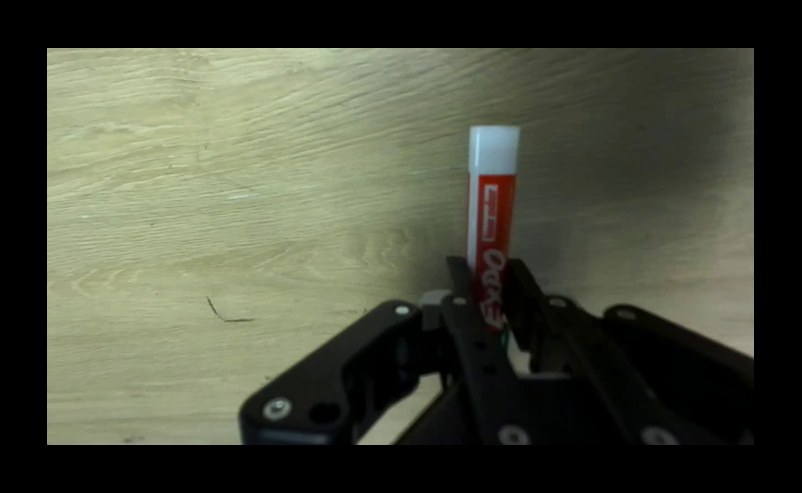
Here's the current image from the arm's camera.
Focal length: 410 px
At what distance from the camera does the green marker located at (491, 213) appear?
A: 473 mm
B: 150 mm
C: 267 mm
B
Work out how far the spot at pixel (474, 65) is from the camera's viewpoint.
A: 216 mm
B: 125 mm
A
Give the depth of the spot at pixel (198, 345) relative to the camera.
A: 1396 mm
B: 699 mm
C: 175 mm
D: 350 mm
D
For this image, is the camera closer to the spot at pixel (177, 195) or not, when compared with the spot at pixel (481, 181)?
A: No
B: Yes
A
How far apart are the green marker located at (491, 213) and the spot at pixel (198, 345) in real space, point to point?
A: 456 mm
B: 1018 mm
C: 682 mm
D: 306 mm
D
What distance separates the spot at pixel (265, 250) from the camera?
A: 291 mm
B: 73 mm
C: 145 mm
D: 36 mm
A
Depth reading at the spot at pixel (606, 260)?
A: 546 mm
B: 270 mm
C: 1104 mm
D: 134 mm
B
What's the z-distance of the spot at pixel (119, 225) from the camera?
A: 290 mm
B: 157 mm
A
